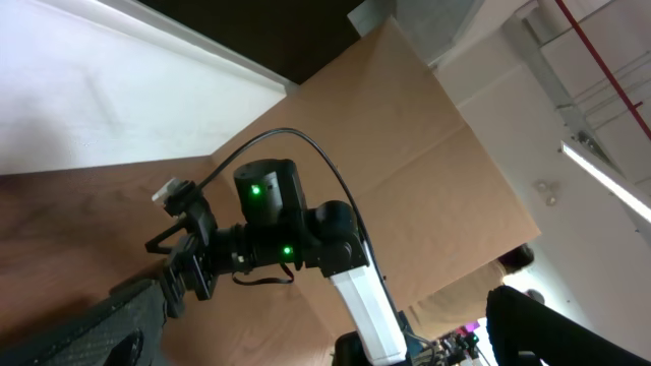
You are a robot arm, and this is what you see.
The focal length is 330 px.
Prompt: Would you say point (403, 166) or point (612, 243) is farther from the camera?
(A) point (403, 166)
(B) point (612, 243)
Response: (B) point (612, 243)

Prompt: depth from camera for point (616, 337)
(A) 3296mm
(B) 1865mm
Response: (A) 3296mm

Prompt: How far is point (597, 112) from me, looking through this camera?
(A) 693mm
(B) 1399mm
(C) 2822mm
(D) 5694mm
Response: (C) 2822mm

